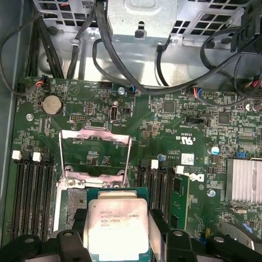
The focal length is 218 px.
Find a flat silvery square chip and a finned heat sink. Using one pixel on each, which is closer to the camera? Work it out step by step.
Flat silvery square chip: at (115, 224), depth: about 15.4 cm
Finned heat sink: at (251, 180), depth: about 20.9 cm
Compare the depths: 15.4 < 20.9
Closer: flat silvery square chip
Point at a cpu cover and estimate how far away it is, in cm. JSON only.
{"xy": [95, 133], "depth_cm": 22.4}
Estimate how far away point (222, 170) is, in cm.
22.3
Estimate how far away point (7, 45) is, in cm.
20.7
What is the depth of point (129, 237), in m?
0.153
